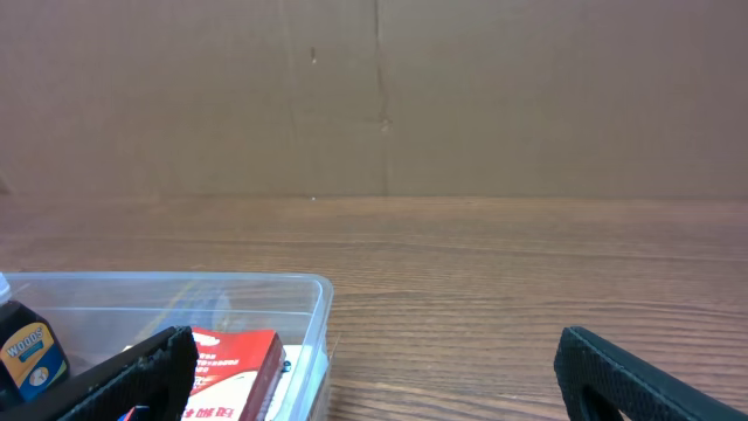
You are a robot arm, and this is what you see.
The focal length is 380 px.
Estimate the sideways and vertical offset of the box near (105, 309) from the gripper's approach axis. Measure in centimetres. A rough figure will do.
It's 23 cm to the left and 14 cm down.
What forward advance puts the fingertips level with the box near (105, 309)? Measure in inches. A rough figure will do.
Something like 7 in.
